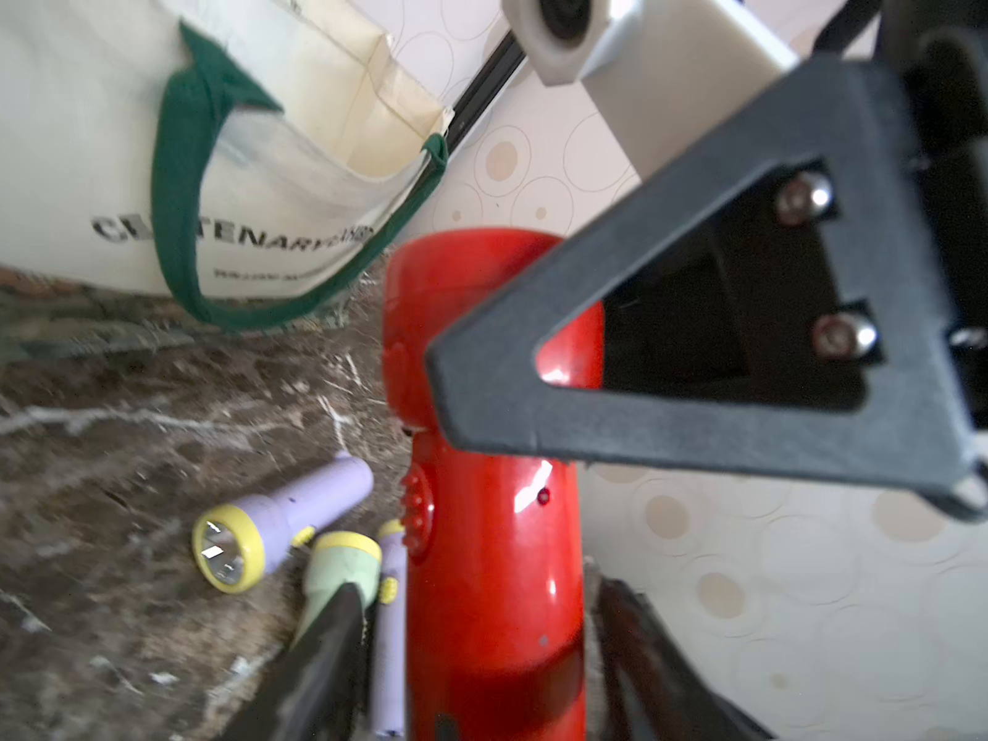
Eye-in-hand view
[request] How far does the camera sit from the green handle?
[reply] Close to 14.1 cm.
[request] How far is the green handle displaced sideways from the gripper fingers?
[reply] That's 9.1 cm to the left.
